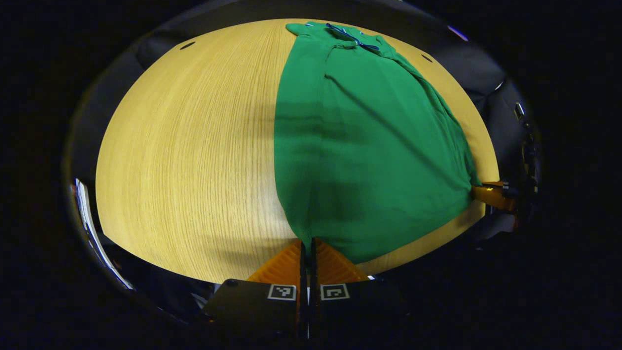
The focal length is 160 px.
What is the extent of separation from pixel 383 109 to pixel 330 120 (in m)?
0.08

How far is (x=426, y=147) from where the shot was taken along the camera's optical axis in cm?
17.5

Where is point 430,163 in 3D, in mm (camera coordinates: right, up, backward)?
(164, 19, -172)

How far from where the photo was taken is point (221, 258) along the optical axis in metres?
0.12

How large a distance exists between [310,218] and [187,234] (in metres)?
0.14

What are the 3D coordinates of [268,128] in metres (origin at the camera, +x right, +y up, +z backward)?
(-0.044, 0.055, -0.154)

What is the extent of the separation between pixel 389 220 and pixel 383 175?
57mm

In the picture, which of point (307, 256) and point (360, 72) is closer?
point (307, 256)

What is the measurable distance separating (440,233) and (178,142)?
39.0 cm

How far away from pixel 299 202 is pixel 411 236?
5.83 inches

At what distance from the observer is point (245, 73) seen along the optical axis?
0.17m

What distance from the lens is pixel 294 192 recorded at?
14.4cm

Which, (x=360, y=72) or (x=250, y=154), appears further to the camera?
(x=360, y=72)

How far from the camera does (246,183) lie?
0.458ft

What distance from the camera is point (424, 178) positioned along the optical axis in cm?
16.7

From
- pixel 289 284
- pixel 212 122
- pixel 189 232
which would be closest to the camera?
pixel 289 284

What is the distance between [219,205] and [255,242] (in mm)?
53

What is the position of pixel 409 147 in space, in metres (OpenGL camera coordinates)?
(0.124, 0.039, -0.170)

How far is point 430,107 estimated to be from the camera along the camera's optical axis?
0.20 metres

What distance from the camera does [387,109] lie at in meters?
0.17

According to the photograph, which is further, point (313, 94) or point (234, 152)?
point (313, 94)

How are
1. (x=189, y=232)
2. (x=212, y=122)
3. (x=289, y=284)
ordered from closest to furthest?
(x=289, y=284), (x=189, y=232), (x=212, y=122)

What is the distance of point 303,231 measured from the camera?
13.8 centimetres
